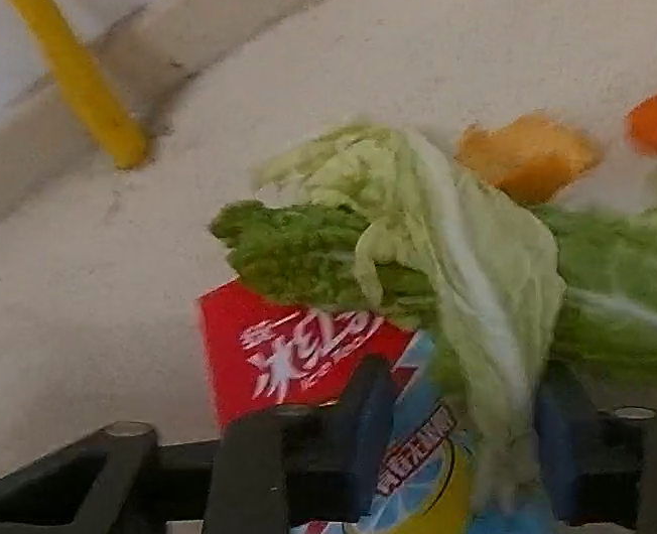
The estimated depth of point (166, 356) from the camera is 26 cm.
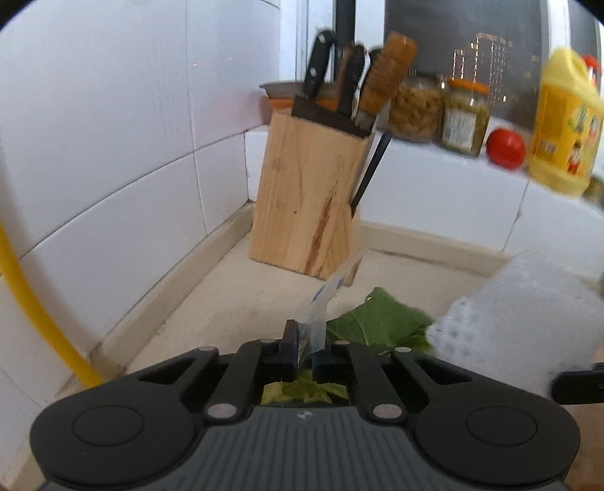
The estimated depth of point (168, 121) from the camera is 26 cm.
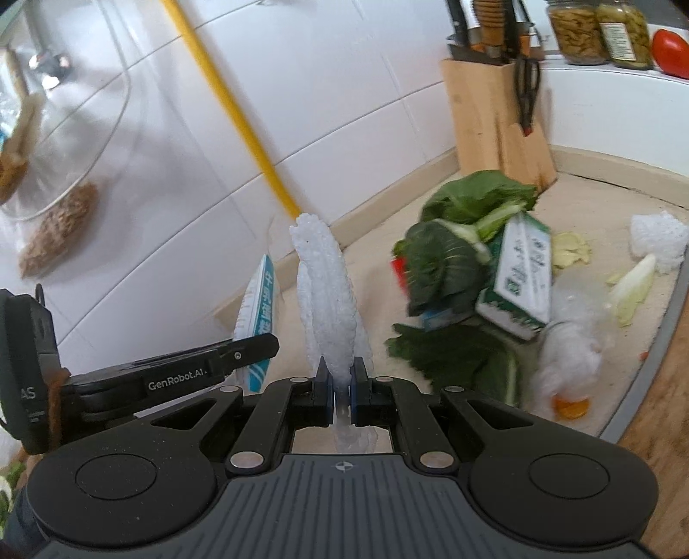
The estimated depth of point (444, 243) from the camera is 24 cm.
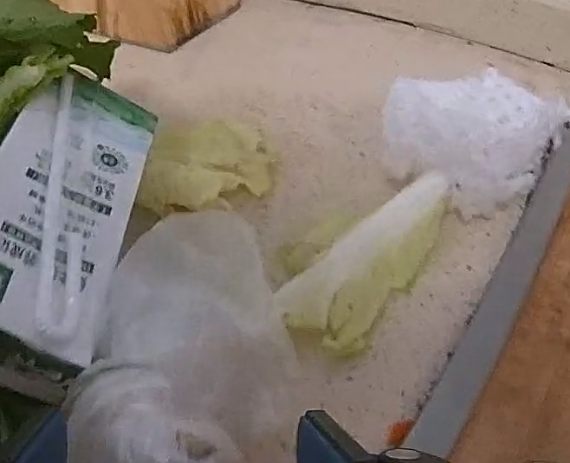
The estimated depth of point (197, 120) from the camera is 33 cm.
